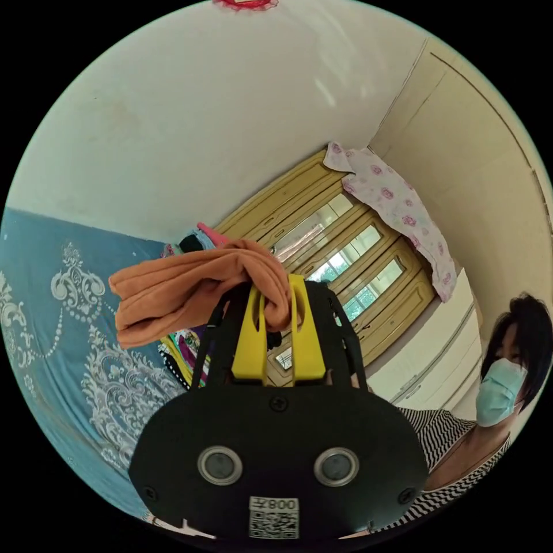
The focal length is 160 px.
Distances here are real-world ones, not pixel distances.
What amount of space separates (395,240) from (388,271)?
1.339 ft

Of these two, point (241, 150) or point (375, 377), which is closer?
point (241, 150)

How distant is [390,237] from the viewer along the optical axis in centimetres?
165.6

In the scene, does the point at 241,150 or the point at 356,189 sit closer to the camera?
the point at 241,150

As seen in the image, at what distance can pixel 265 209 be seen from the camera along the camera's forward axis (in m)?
1.698

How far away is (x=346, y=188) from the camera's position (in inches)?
63.53

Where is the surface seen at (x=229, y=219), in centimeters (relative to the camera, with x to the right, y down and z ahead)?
(-55.8, -71.7, 172.9)

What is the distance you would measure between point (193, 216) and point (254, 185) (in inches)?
29.49

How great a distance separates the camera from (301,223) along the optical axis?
1.692 metres

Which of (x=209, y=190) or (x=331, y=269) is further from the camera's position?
(x=331, y=269)

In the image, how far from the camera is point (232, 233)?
171.9cm

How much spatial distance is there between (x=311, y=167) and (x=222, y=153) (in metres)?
1.160

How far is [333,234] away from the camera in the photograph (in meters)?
1.685

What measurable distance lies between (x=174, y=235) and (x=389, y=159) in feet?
11.901

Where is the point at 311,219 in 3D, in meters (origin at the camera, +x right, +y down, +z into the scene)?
(0.367, -0.697, 1.689)

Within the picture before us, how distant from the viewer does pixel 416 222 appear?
144.7 cm

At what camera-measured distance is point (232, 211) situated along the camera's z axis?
1.745m

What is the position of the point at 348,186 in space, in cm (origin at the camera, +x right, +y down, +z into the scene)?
(82.6, -112.3, 161.0)

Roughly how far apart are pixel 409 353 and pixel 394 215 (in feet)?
5.806

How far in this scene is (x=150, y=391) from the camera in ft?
1.544

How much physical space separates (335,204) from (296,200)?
0.459 m
